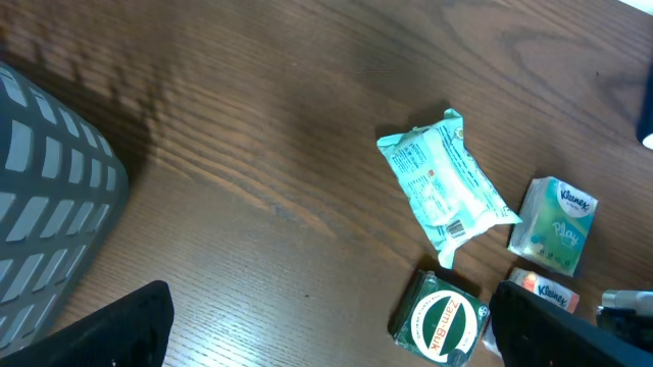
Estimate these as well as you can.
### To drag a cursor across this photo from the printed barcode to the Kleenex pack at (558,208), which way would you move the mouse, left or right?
Right.

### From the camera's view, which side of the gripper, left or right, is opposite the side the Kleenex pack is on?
Left.

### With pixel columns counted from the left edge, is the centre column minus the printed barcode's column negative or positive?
Negative.

